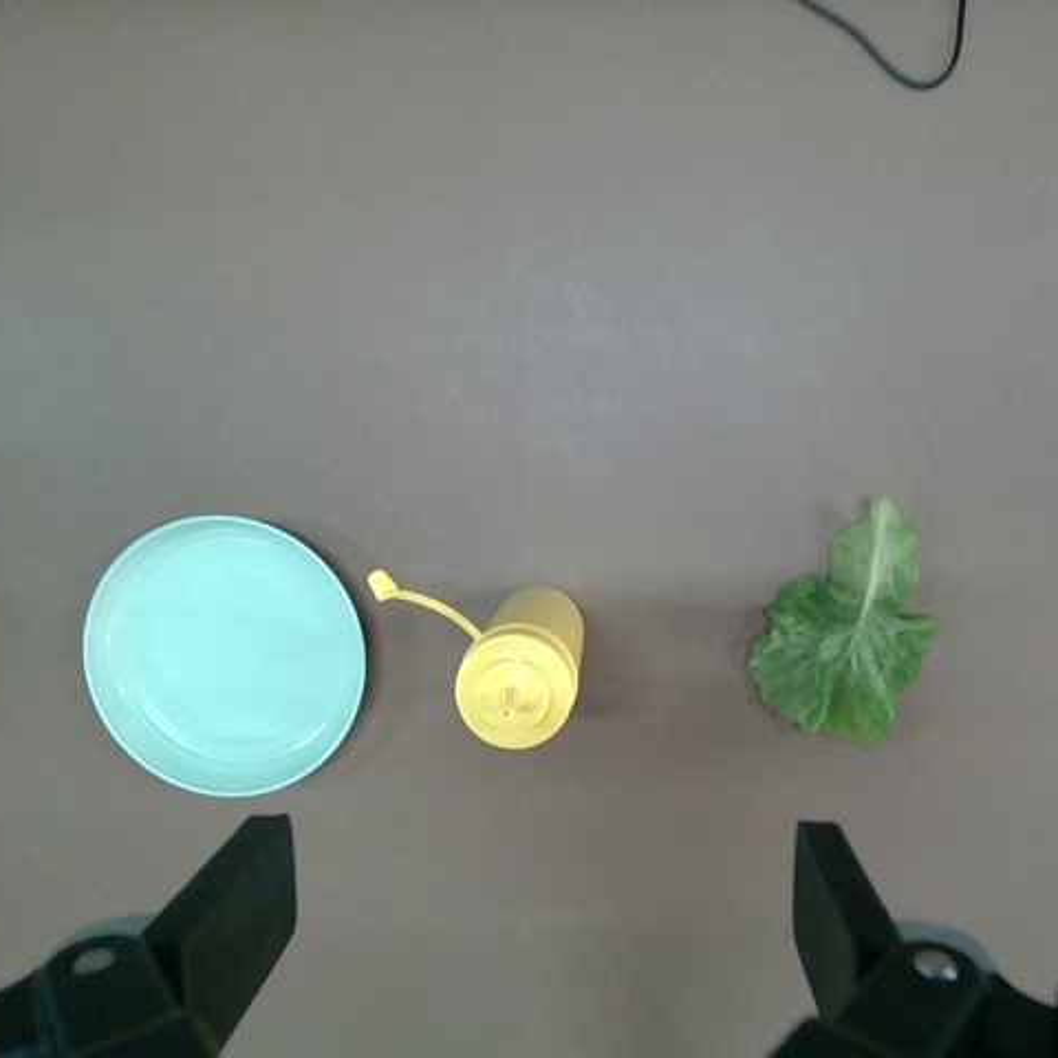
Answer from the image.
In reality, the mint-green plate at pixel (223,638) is 197 mm wide.
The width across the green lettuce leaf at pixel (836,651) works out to 102 mm.
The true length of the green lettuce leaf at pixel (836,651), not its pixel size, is 159 mm.
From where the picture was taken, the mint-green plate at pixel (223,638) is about 603 mm away.
